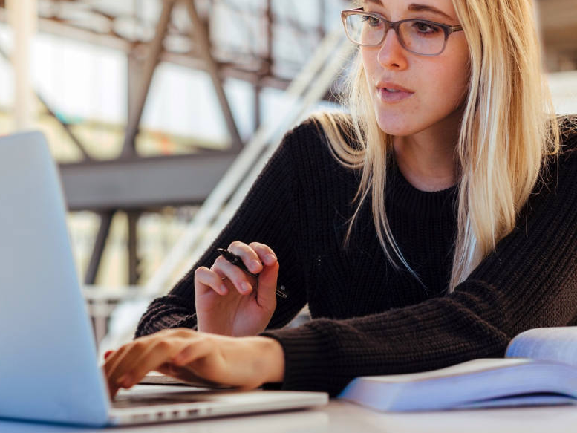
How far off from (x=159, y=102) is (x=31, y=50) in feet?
19.3

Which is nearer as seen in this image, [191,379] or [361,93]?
[191,379]

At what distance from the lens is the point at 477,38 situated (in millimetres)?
1156

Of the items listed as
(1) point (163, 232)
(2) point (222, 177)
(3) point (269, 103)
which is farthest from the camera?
(1) point (163, 232)

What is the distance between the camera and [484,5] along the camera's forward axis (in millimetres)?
1151

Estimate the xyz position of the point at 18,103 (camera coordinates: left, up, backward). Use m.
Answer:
(1.15, 0.49, -4.07)

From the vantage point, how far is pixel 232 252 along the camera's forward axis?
3.17 ft

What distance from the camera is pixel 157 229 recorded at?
39.6ft

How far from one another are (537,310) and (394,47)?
1.23 feet

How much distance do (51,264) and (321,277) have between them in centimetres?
81

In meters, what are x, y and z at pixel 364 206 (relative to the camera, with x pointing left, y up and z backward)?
(-0.11, 0.01, -1.32)

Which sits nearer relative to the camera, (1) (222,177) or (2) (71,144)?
(1) (222,177)

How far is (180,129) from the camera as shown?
10.2 m

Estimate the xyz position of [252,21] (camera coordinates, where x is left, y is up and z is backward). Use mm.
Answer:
(363, 1950, -9316)

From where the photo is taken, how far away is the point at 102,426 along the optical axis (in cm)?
62

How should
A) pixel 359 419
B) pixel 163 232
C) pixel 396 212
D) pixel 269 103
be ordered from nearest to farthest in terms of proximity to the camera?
1. pixel 359 419
2. pixel 396 212
3. pixel 269 103
4. pixel 163 232

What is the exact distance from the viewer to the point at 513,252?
972 millimetres

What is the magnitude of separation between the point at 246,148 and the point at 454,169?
645 cm

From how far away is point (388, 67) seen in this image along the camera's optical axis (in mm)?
1129

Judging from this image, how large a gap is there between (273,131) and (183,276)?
5.01 meters

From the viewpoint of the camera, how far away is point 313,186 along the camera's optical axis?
1376 millimetres

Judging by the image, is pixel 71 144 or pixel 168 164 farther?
pixel 71 144

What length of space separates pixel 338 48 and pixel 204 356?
20.0ft
